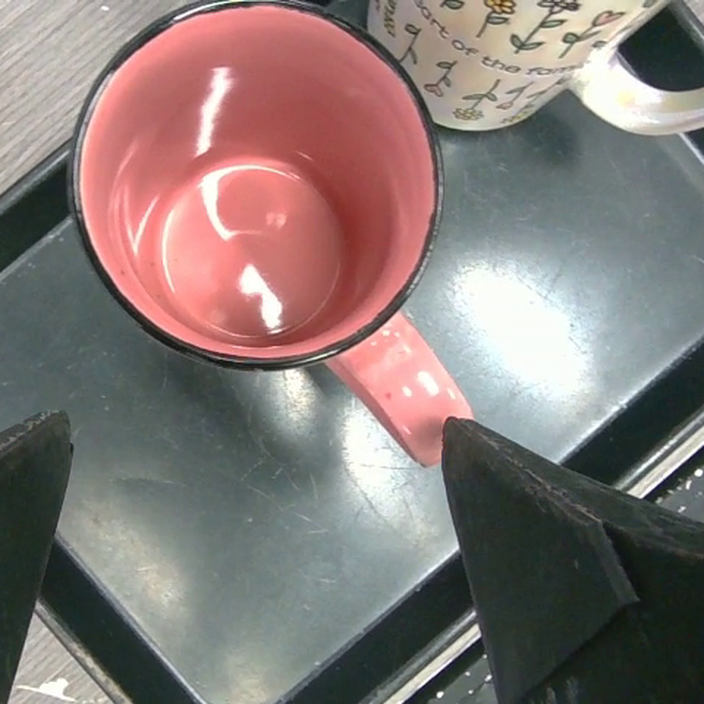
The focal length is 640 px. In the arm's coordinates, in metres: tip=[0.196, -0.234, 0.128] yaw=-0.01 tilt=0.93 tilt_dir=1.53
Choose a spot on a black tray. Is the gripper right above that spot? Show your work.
Black tray: at (643, 255)
Spot straight below the gripper: (246, 414)
Error right in the picture ≈ 0.168 m
Error up in the picture ≈ 0.068 m
Picture right, in the arm's axes = (cos(yaw), sin(yaw)) = (cos(-0.01), sin(-0.01)) = (1.000, -0.010)
Picture up, in the arm's axes = (-sin(yaw), cos(yaw)) = (0.010, 1.000)
Move = error right × picture right + error up × picture up = 0.168 × (1.000, -0.010) + 0.068 × (0.010, 1.000) = (0.169, 0.066) m
New position = tip + move = (0.196, -0.234) + (0.169, 0.066) = (0.365, -0.168) m
Distance to move = √(0.169² + 0.066²) = 0.181 m
Lined up (within 0.02 m)? 0.181 ≥ 0.02, so no
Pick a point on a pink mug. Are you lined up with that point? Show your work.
Pink mug: at (258, 167)
Spot straight below the gripper: (246, 414)
Error right in the picture ≈ 0.002 m
Error up in the picture ≈ 0.075 m
Picture right, in the arm's axes = (cos(yaw), sin(yaw)) = (cos(-0.01), sin(-0.01)) = (1.000, -0.010)
Picture up, in the arm's axes = (-sin(yaw), cos(yaw)) = (0.010, 1.000)
Move = error right × picture right + error up × picture up = 0.002 × (1.000, -0.010) + 0.075 × (0.010, 1.000) = (0.003, 0.075) m
New position = tip + move = (0.196, -0.234) + (0.003, 0.075) = (0.199, -0.159) m
Distance to move = √(0.003² + 0.075²) = 0.075 m
Lined up (within 0.02 m)? 0.075 ≥ 0.02, so no
